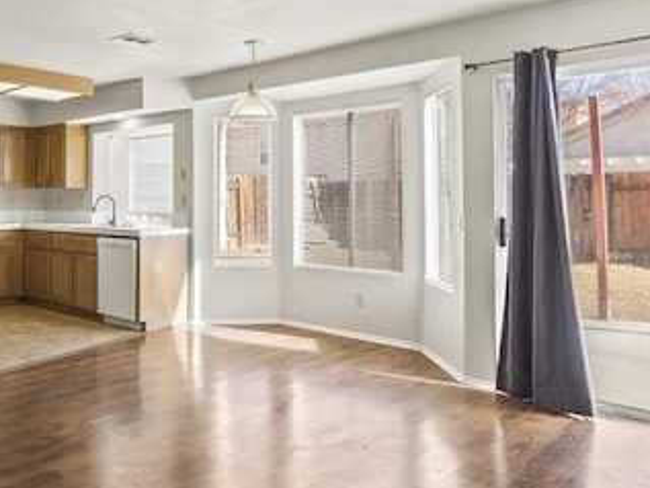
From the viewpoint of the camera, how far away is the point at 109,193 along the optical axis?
24.0 ft

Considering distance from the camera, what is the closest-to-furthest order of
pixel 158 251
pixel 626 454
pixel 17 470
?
pixel 17 470
pixel 626 454
pixel 158 251

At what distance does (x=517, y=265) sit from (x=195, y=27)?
2.60m

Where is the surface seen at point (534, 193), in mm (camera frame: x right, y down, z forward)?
(1195, -301, 3939)

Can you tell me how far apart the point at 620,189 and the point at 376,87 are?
220 centimetres

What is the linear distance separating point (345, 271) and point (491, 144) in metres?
1.96

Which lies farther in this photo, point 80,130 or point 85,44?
point 80,130

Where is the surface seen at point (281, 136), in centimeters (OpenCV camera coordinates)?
(-43, -105, 613)

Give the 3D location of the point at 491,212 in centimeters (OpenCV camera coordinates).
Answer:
(106, -21, 437)

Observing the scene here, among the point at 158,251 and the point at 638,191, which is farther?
the point at 158,251

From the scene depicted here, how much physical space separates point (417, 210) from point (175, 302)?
2469 millimetres

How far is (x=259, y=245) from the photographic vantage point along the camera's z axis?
20.5 feet

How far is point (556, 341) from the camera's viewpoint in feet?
12.9

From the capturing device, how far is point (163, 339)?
552 centimetres

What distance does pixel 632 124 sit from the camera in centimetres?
397

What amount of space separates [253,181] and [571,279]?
3229 mm

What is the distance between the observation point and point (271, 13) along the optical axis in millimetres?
4012

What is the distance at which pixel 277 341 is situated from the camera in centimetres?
552

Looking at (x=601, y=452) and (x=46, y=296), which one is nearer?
(x=601, y=452)

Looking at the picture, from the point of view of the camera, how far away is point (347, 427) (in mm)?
3518

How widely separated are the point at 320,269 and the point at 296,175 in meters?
0.93

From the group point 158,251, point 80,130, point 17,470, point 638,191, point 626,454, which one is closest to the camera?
point 17,470

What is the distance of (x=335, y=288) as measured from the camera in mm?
5916
